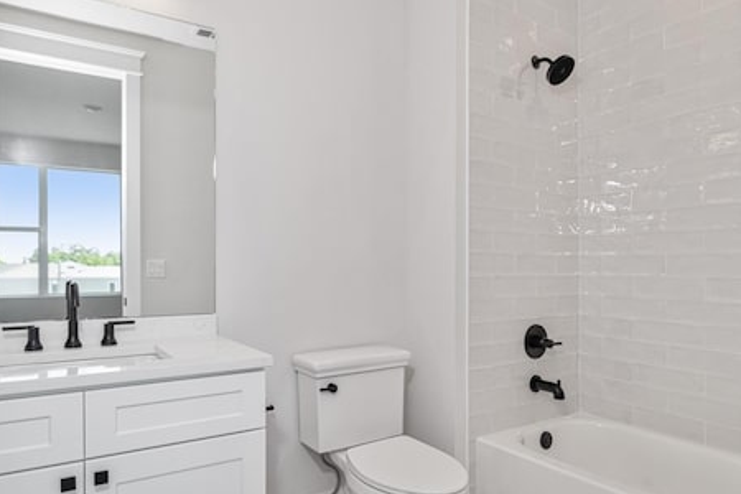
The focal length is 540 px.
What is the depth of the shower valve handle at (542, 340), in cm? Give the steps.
Endpoints: (530, 358), (557, 341)
True size: about 14.7 cm
Size in pixels = sqrt((557 - 530)^2 + (358 - 341)^2) = 32 px
Distance from the camera = focal length * true size / size in pixels = 540 * 14.7 / 32 = 248.1 cm
